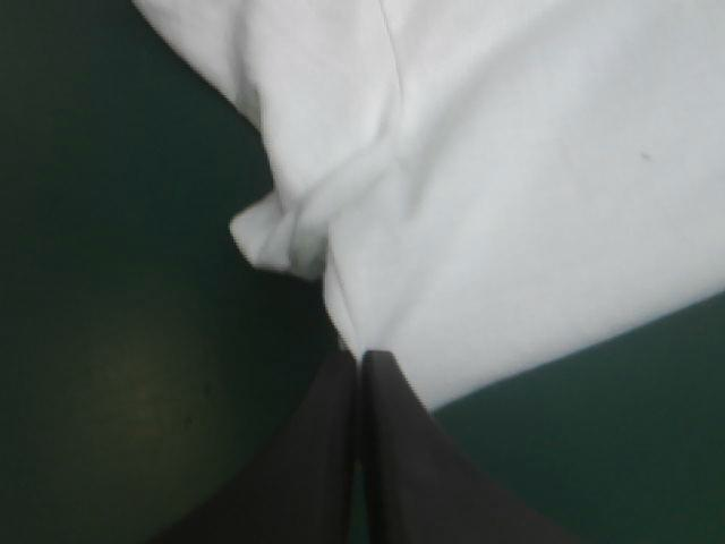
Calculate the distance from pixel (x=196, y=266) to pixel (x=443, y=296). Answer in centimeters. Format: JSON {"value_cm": 9.0}
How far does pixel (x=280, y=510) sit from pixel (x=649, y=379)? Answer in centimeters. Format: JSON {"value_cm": 18.2}
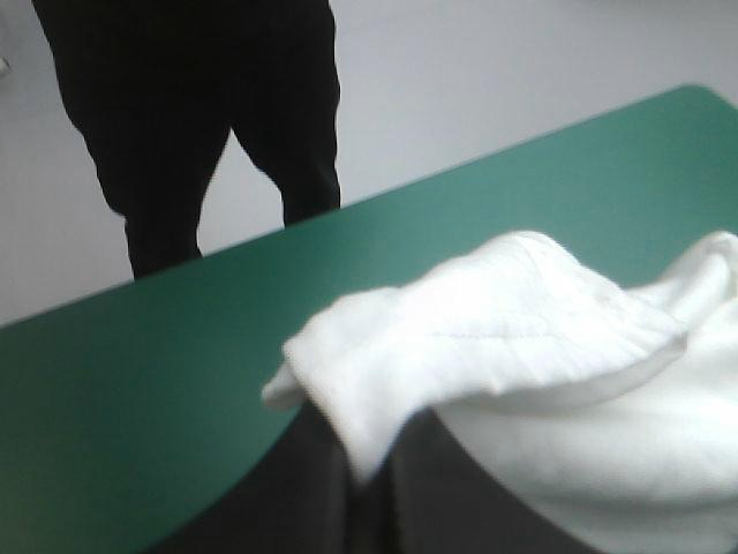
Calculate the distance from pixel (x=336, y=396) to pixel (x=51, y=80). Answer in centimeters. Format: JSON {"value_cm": 268.5}
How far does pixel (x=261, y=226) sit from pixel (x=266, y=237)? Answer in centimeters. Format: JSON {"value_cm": 112.1}
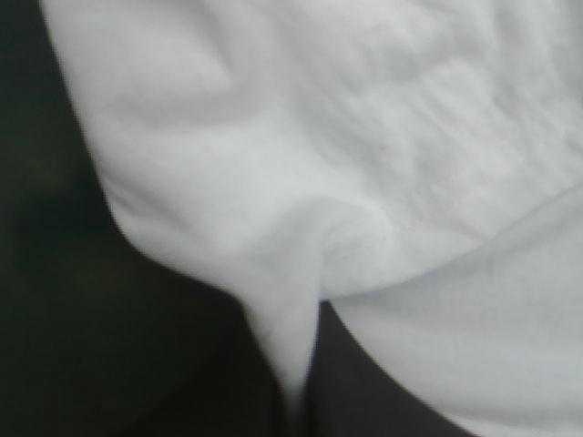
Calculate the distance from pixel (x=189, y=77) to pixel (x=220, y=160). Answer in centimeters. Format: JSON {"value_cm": 2.0}
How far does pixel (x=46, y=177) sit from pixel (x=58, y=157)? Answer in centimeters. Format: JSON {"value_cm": 0.6}
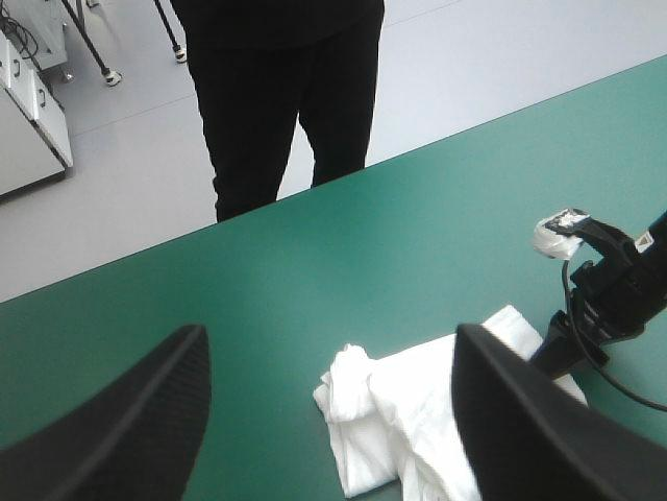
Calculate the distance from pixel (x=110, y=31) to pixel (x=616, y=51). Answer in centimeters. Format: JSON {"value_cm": 263.7}
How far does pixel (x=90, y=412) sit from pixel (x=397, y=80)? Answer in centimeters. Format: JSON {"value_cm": 223.8}
